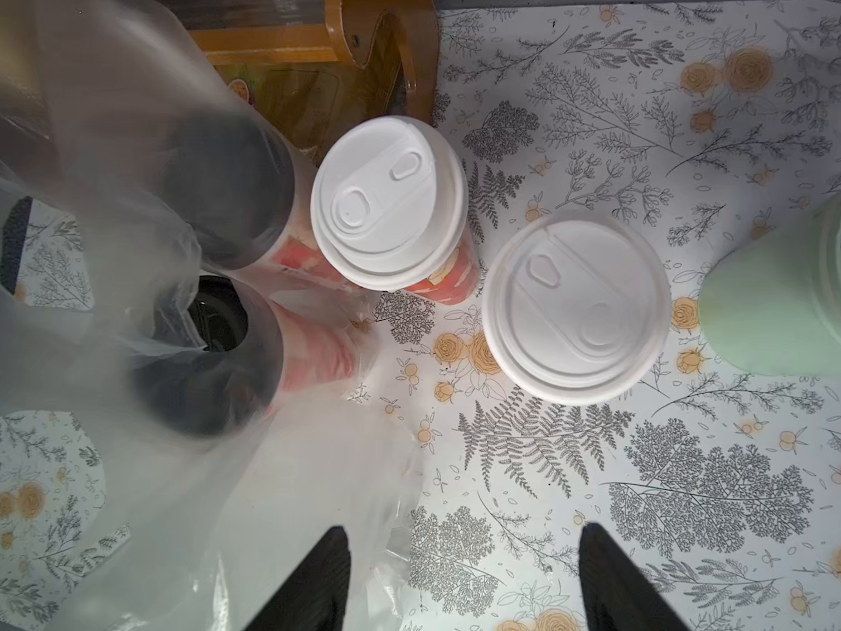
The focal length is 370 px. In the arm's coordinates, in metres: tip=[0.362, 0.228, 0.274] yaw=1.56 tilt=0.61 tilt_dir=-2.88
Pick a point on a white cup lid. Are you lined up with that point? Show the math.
White cup lid: at (575, 319)
Where the gripper would land if lowered straight down: (514, 428)
Offset right in the image: about 0.038 m
Offset up in the image: about 0.065 m
Image right, in the arm's axes = (cos(yaw), sin(yaw)) = (cos(1.56), sin(1.56)) = (0.011, 1.000)
Image up, in the arm's axes = (-sin(yaw), cos(yaw)) = (-1.000, 0.011)
Move = offset right * image right + offset up * image up = 0.038 * (0.011, 1.000) + 0.065 * (-1.000, 0.011) = (-0.065, 0.039) m
Goal = tip + move = (0.362, 0.228) + (-0.065, 0.039) = (0.297, 0.267) m
Distance to move = sqrt((-0.065)^2 + 0.039^2) = 0.076 m
Lined up (within 0.02 m)? 0.076 >= 0.02, so no
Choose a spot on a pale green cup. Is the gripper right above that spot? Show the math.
Pale green cup: at (783, 321)
Where the gripper would land if lowered straight down: (514, 428)
Offset right in the image: about 0.167 m
Offset up in the image: about 0.074 m
Image right, in the arm's axes = (cos(yaw), sin(yaw)) = (cos(1.56), sin(1.56)) = (0.011, 1.000)
Image up, in the arm's axes = (-sin(yaw), cos(yaw)) = (-1.000, 0.011)
Move = offset right * image right + offset up * image up = 0.167 * (0.011, 1.000) + 0.074 * (-1.000, 0.011) = (-0.072, 0.168) m
Goal = tip + move = (0.362, 0.228) + (-0.072, 0.168) = (0.290, 0.396) m
Distance to move = sqrt((-0.072)^2 + 0.168^2) = 0.183 m
Lined up (within 0.02 m)? 0.183 >= 0.02, so no
